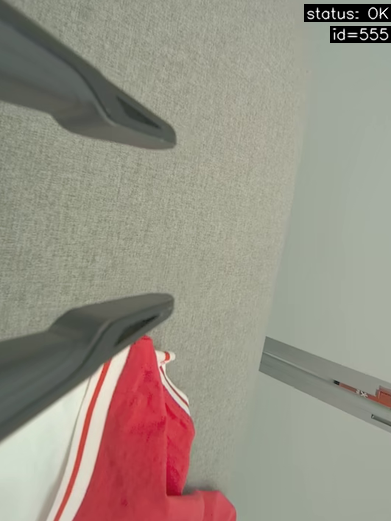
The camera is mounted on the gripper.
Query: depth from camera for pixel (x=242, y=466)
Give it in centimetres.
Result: ~79.8 cm
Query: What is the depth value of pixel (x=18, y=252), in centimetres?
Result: ~17.5 cm
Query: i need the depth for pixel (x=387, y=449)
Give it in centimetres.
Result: ~65.0 cm
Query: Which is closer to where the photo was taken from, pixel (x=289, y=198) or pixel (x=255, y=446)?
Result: Pixel (x=289, y=198)
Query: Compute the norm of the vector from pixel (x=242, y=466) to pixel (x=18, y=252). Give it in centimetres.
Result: ~77.4 cm
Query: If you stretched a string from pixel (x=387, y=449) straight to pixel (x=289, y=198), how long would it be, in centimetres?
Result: ~49.3 cm
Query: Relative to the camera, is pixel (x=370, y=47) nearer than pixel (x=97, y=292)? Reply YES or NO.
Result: NO
